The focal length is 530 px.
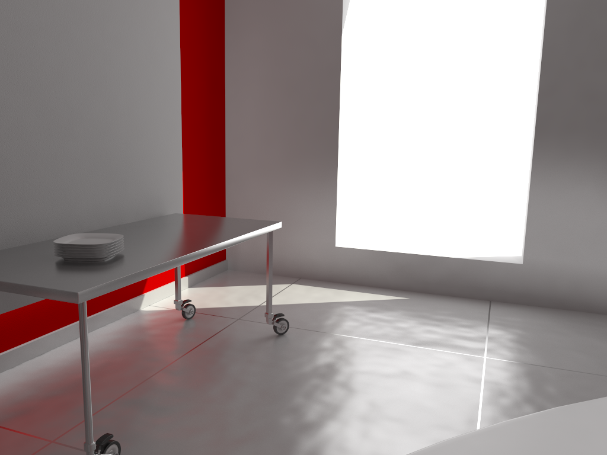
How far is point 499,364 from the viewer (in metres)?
2.76

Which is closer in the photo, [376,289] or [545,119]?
[545,119]

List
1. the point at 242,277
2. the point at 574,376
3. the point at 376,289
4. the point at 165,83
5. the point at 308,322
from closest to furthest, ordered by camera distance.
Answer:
the point at 574,376, the point at 165,83, the point at 308,322, the point at 376,289, the point at 242,277

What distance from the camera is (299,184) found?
168 inches

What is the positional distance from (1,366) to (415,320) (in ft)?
7.75

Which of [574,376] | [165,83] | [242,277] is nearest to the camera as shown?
[574,376]

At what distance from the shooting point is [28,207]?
2289mm

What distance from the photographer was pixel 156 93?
305 cm

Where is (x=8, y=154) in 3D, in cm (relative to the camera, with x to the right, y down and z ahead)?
(-122, -30, 218)

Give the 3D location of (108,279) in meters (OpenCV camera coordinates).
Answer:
(-0.64, 0.17, 1.72)

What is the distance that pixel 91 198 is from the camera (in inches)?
104

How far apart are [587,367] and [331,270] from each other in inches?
79.5

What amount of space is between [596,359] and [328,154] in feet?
7.54

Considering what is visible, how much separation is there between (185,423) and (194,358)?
64 centimetres

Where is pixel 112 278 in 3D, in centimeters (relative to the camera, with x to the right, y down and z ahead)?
(-63, 17, 174)

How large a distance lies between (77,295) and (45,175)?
1025 mm

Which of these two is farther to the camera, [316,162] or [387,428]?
[316,162]

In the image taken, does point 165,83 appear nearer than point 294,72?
Yes

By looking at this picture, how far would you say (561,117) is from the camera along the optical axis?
3.53 meters

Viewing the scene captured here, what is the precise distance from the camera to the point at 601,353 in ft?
9.61

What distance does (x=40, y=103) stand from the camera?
2.30m

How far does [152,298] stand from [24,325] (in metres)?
1.02

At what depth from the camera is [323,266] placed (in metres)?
4.30
